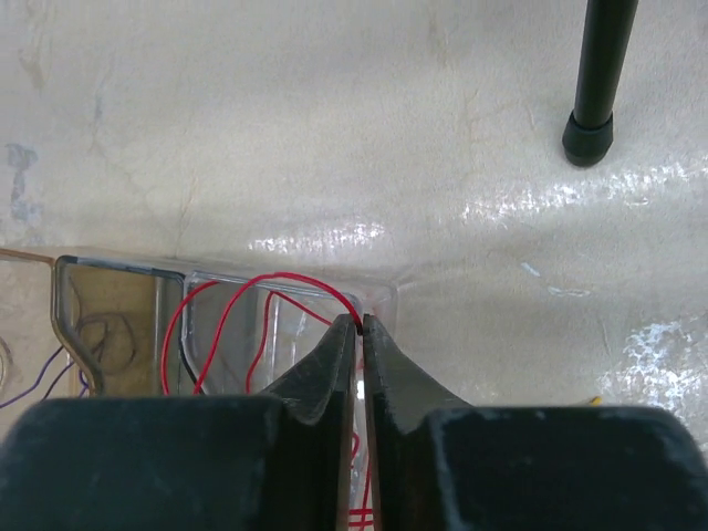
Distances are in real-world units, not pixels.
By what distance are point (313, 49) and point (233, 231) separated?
0.109m

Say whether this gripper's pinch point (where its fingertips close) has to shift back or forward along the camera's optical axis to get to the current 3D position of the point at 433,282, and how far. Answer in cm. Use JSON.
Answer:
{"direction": "forward", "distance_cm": 6.7}

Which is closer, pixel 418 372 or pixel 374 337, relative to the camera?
pixel 418 372

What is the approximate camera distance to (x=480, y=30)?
20.1cm

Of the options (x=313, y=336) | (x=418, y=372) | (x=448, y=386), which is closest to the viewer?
(x=418, y=372)

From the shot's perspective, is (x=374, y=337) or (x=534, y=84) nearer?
(x=374, y=337)

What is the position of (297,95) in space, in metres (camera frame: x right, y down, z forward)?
(-0.036, -0.096, 0.235)

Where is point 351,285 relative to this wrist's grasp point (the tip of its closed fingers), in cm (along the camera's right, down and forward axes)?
(-0.5, -1.1, 8.2)

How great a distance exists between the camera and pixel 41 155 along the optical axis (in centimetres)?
30.4

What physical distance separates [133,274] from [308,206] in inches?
5.20

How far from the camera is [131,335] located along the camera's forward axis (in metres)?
0.278

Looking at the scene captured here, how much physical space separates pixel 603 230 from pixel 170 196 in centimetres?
23.9

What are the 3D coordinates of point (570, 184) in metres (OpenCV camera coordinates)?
(0.092, -0.039, 0.193)

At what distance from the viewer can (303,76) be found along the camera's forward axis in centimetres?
23.3

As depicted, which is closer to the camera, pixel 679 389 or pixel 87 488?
pixel 87 488

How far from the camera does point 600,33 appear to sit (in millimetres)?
129

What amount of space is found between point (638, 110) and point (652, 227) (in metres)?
0.050

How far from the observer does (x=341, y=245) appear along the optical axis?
0.232 metres

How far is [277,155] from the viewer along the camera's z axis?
0.792ft

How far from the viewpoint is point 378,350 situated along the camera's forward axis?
0.346 feet

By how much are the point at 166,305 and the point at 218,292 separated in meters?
0.044

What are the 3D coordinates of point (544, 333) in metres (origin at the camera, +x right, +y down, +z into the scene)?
(0.084, 0.028, 0.201)

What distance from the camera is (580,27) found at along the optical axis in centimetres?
18.7

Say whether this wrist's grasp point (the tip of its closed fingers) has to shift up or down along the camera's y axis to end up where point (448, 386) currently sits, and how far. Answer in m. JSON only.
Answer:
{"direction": "down", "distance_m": 0.039}

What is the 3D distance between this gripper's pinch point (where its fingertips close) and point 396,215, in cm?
8.7

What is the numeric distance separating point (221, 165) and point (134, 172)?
6.8 centimetres

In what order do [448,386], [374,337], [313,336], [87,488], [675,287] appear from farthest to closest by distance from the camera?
[313,336] > [448,386] > [675,287] > [374,337] > [87,488]
